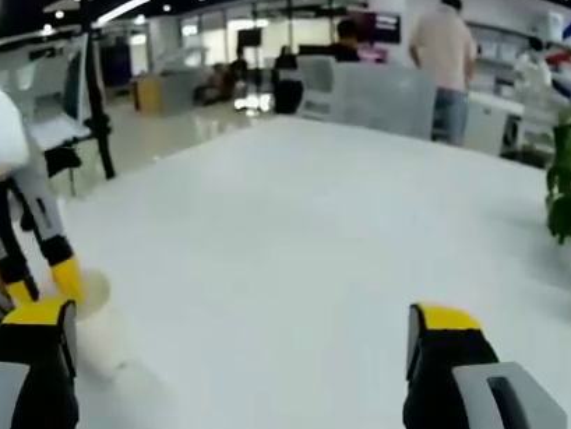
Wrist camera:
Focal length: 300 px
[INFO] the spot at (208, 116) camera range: 4.41 m.
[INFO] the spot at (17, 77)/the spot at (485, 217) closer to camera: The spot at (485, 217).
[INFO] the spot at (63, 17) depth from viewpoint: 3.55 m.
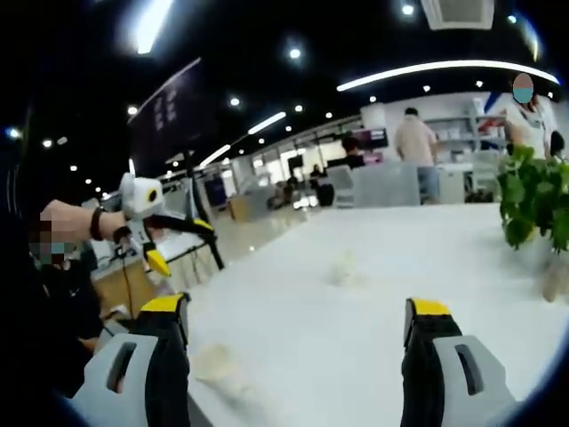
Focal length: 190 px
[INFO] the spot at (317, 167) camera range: 5.19 m.
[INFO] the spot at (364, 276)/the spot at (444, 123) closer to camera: The spot at (364, 276).
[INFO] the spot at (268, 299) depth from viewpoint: 0.49 m.
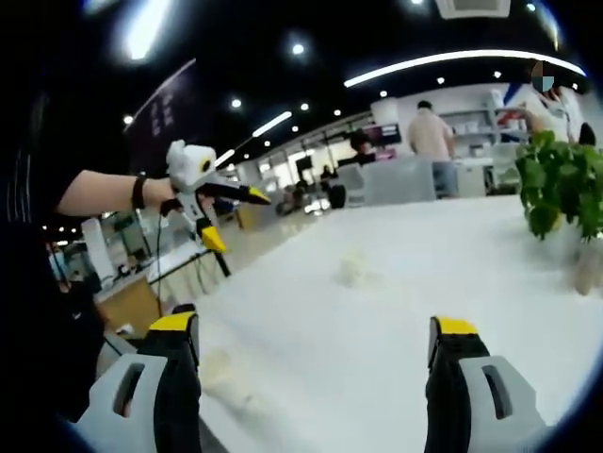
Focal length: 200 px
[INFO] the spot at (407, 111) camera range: 3.85 m.
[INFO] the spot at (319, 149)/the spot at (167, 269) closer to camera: The spot at (167, 269).
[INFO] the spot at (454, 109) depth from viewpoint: 3.09 m.
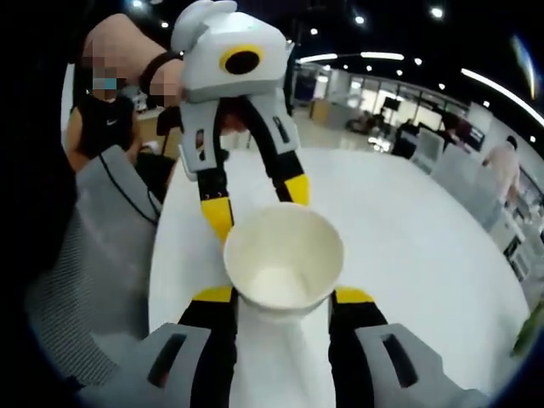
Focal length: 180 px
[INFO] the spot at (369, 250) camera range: 0.30 m.
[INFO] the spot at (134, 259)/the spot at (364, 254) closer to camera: The spot at (134, 259).
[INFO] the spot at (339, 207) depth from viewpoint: 0.40 m.
